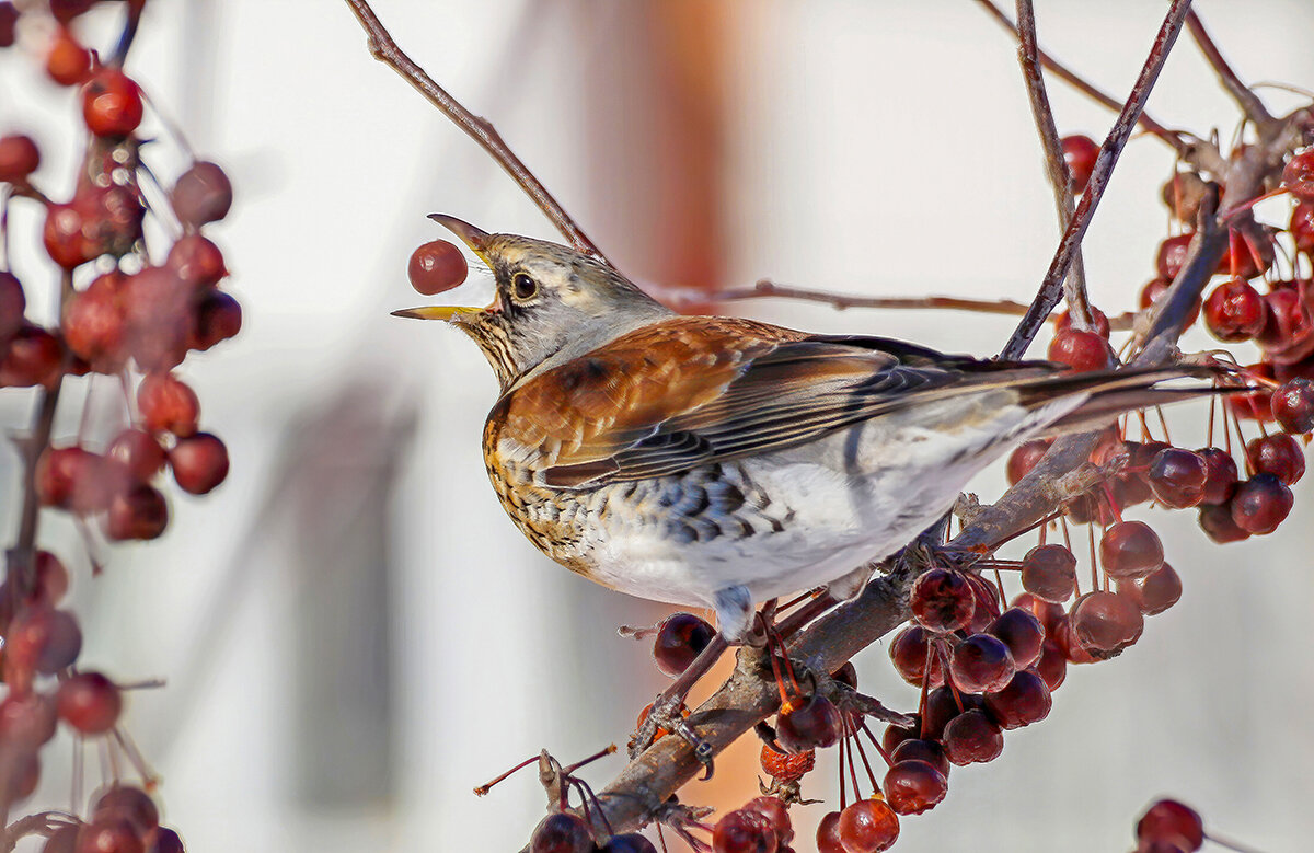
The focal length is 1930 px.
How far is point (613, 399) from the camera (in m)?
0.58
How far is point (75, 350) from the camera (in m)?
0.37
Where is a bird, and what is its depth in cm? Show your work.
Location: (735, 431)
Edges: (393, 313), (1195, 392)
Size in pixels = sqrt((1195 - 393)**2 + (392 - 313)**2) = 806 px
True size ~ 23.0 cm
Distance = focal length * true size / size in pixels = 1930 * 23.0 / 806 = 55.1 cm
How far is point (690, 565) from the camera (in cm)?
53.3
